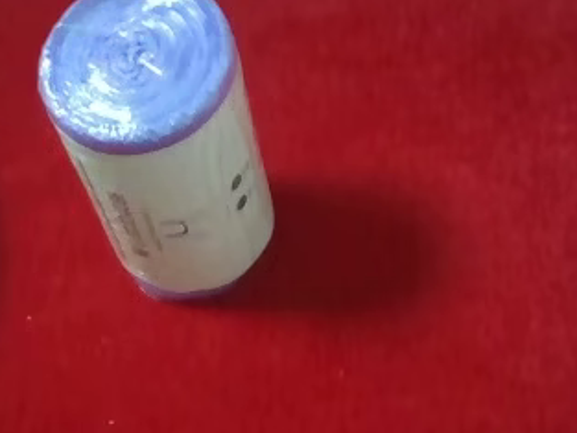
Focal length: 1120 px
From where the picture was taken, pixel <522, 135> is about 46.7cm away.
The Euclidean distance from the cylinder at <159, 137> to pixel <222, 338> measures 11.4cm.
Looking at the cylinder at <159, 137> and pixel <222, 338>, the one further back is pixel <222, 338>.
Ranking pixel <170, 120> and pixel <358, 179> by depth, the farther comes out as pixel <358, 179>.
